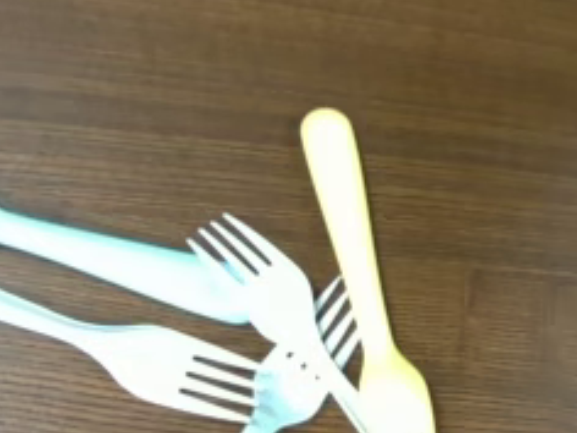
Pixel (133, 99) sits 13.2 in from the camera.
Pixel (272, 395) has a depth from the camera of 11.9 in.
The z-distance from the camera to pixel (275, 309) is 12.1 in.
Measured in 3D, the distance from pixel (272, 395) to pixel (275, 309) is 1.2 in.
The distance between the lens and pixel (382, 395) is 11.7 in.
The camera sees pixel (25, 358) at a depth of 11.9 in.
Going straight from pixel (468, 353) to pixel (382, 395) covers 1.7 in.
